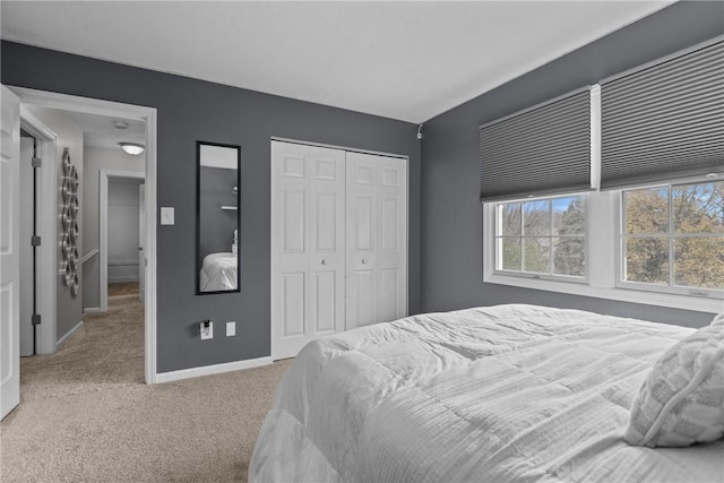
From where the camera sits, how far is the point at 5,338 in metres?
2.30

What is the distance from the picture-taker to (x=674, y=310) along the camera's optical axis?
2.07 m

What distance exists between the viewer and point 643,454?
635mm

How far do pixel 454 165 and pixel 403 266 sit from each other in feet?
4.02

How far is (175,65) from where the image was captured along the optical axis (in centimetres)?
281

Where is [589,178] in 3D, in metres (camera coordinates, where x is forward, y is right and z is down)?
(2.46, 1.54, -0.43)

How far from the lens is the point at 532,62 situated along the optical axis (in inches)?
109

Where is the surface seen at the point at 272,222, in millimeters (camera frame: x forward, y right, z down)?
(3344, -825, -176)

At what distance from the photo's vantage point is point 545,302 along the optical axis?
2.76 metres

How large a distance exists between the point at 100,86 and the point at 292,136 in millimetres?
1490

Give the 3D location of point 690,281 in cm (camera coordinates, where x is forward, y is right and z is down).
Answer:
(209, 189, 23)

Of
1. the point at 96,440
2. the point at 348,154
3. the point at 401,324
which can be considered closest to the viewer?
the point at 401,324

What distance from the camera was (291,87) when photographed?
321 cm

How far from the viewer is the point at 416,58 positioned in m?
2.72

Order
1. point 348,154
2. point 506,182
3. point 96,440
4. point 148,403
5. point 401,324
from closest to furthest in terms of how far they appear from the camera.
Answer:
point 401,324 < point 96,440 < point 148,403 < point 506,182 < point 348,154

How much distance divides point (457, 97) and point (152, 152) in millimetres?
2702

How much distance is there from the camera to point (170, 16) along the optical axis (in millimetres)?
2213

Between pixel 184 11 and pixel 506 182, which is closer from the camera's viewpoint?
pixel 184 11

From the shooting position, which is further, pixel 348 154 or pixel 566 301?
pixel 348 154

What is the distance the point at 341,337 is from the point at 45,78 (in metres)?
2.86

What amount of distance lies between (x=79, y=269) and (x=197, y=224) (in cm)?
265

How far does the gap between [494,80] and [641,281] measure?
6.23ft
